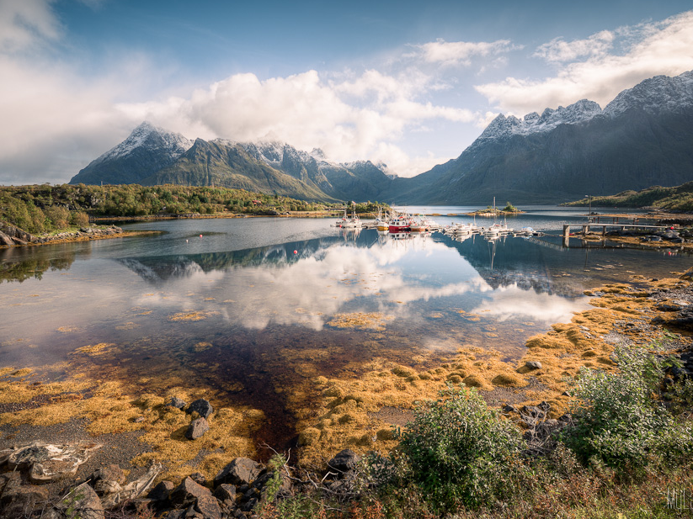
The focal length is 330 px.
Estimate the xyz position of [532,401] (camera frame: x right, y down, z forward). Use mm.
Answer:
(7991, 6117, 13587)

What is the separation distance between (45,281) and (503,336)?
46691 mm

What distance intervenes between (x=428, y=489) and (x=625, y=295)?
31.9m

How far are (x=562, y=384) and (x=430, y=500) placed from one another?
11.1 m

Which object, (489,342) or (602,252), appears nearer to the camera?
(489,342)

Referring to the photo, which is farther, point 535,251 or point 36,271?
point 535,251

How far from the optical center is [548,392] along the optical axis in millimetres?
14257

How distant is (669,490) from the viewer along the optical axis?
6.22 meters

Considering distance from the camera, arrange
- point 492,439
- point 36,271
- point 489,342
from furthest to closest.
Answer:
1. point 36,271
2. point 489,342
3. point 492,439

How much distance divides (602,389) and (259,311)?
22.4m

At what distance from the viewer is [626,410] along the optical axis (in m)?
8.54

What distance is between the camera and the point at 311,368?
678 inches

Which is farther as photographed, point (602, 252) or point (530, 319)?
point (602, 252)

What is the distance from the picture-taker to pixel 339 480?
9127 mm

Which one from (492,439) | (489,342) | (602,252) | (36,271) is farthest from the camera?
(602,252)

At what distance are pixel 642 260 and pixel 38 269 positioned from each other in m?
84.1

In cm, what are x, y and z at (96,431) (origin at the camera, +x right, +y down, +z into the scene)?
(-911, 631, 1230)

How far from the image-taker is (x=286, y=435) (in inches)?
481

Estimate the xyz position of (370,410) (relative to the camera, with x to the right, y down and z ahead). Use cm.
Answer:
(102, 631, 1353)

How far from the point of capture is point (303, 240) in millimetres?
80389

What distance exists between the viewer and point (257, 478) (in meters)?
9.89

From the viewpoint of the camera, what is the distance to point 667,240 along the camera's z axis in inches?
2559

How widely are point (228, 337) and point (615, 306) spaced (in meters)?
29.7
